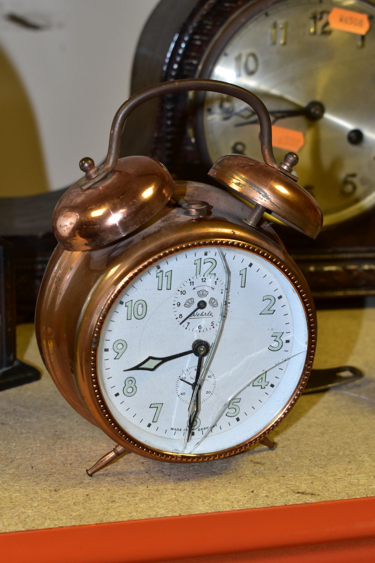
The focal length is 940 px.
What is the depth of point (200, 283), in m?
0.41
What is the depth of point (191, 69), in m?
0.57
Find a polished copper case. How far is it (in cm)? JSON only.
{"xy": [114, 270], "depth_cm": 39.8}
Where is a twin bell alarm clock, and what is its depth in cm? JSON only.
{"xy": [179, 299], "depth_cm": 41.3}
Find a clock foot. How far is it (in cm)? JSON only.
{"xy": [107, 459], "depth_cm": 43.3}
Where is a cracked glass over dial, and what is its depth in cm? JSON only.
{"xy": [220, 351], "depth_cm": 42.7}
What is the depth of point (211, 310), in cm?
41.9
